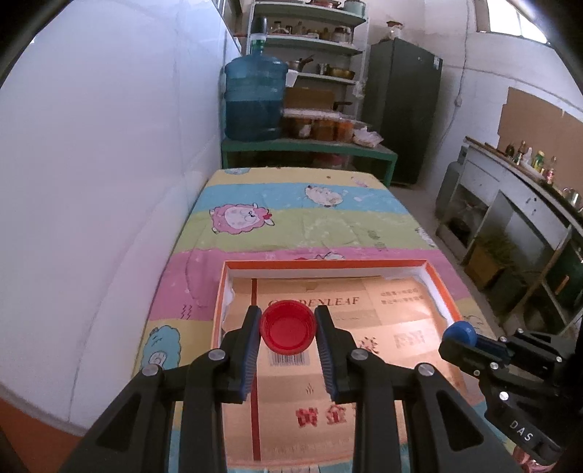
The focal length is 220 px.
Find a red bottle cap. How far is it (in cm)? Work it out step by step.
Position in the image: (286, 324)
Edge pixels: (263, 340), (313, 314)
Size in the image = √((313 - 263)² + (340 - 314)²) = 56 px
Real size ≈ 3.0 cm
Distance from the camera = focal length · real size / size in the image = 220 · 3.0 / 56 = 11.8 cm
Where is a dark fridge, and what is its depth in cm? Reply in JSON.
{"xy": [403, 79], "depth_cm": 126.8}
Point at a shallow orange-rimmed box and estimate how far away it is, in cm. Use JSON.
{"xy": [395, 306], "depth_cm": 26.8}
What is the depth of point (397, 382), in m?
0.07
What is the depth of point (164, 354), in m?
0.20
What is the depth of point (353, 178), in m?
0.61
